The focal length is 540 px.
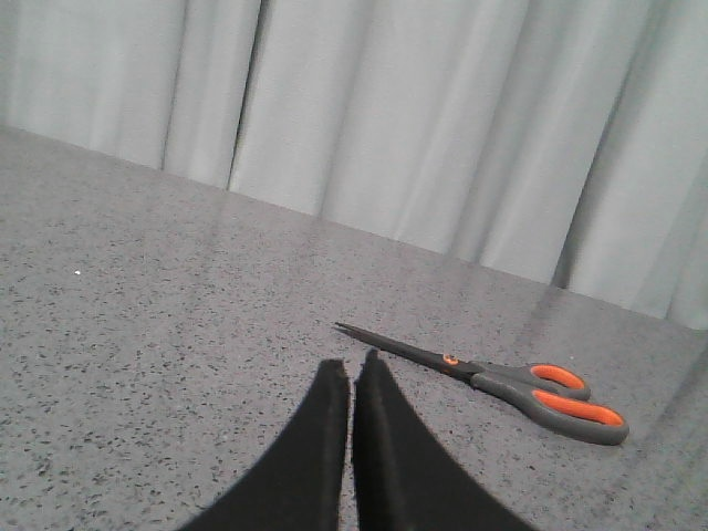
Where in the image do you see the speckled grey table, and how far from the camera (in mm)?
(166, 322), 318 mm

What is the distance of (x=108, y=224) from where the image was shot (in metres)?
0.421

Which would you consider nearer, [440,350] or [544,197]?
[440,350]

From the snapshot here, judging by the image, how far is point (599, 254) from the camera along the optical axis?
64.8cm

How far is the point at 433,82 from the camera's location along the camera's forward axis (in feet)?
1.918

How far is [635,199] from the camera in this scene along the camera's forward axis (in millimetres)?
624

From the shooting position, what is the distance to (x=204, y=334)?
1.042 ft

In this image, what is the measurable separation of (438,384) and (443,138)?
0.306 m

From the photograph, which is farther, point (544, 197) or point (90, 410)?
point (544, 197)

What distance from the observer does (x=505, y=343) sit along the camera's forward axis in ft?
1.481

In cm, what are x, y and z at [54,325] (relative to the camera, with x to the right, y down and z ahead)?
(-15.3, 4.2, 28.1)

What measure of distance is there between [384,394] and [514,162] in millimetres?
556

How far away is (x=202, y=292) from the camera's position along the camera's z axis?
0.365 meters

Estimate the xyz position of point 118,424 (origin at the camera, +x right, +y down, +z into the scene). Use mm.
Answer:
(-100, 76, 232)

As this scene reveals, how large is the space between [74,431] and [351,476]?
0.162 meters

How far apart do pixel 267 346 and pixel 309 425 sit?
248 millimetres

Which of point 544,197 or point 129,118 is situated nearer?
point 129,118

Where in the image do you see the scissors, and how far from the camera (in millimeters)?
(499, 377), 364 millimeters

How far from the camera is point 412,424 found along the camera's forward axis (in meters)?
0.087
